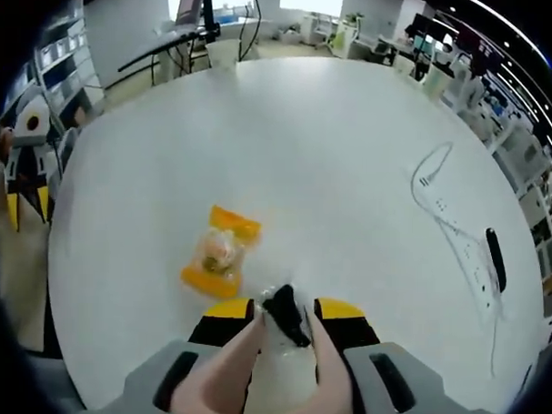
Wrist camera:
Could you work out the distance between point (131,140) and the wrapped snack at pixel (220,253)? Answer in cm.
26.4
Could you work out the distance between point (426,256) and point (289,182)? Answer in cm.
18.0
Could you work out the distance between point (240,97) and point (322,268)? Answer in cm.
29.6
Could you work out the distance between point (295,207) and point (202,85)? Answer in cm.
34.1
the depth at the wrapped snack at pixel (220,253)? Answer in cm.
14.5
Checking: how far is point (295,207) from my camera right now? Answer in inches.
7.4
